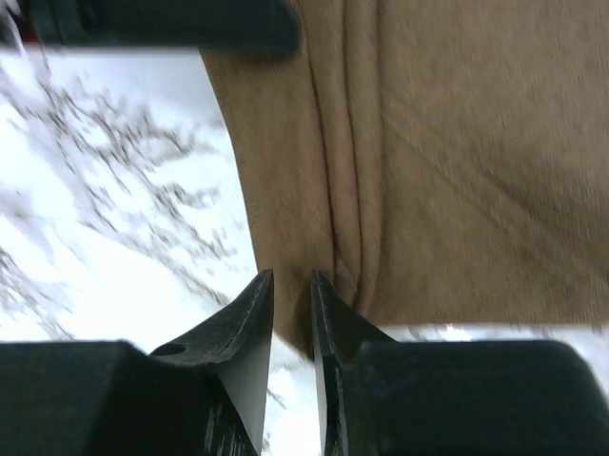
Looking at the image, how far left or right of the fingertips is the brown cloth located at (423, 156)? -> 55 millimetres to the right, roughly.
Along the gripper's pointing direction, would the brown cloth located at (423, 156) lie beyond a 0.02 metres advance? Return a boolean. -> true
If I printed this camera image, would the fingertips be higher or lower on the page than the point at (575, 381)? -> The fingertips are higher in the camera image.
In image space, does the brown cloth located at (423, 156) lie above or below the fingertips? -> In the frame, the brown cloth located at (423, 156) is above the fingertips.
